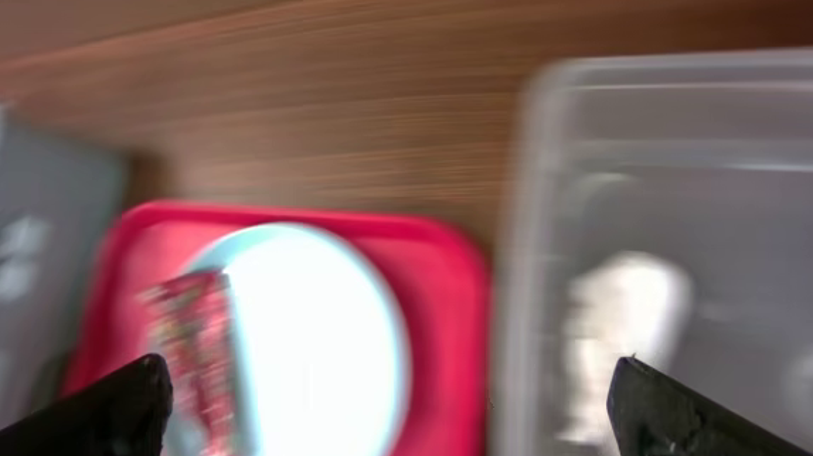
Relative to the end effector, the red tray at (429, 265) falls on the right.
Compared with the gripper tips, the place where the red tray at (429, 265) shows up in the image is higher.
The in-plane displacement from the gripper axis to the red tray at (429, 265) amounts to 2 cm right and 8 cm down.
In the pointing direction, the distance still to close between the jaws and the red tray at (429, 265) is 18 cm.
